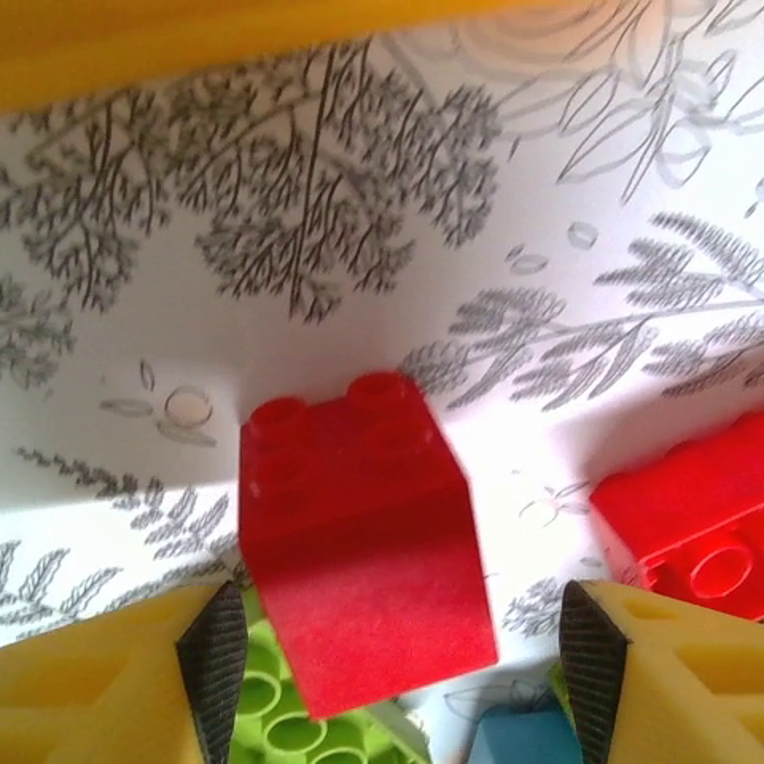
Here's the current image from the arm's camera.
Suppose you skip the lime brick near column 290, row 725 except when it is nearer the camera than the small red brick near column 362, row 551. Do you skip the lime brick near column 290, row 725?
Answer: yes
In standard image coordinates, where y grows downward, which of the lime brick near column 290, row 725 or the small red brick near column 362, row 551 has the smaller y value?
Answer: the small red brick
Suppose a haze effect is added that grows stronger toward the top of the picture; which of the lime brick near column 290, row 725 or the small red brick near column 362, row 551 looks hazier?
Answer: the small red brick
